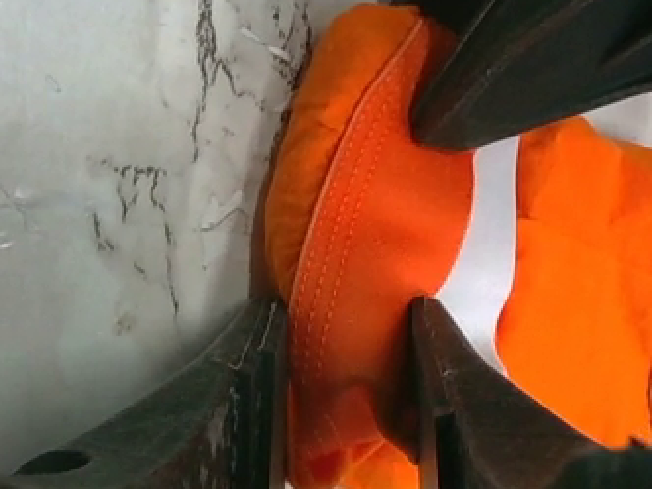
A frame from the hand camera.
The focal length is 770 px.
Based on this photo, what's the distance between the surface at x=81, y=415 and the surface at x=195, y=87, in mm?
61 millimeters
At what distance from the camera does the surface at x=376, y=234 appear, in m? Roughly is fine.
0.14 meters
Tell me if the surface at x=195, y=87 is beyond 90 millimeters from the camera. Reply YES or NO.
YES
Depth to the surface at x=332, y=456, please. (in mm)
148 millimeters
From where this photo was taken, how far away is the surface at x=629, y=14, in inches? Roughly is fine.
5 inches
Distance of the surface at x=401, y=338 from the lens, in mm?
147 millimeters
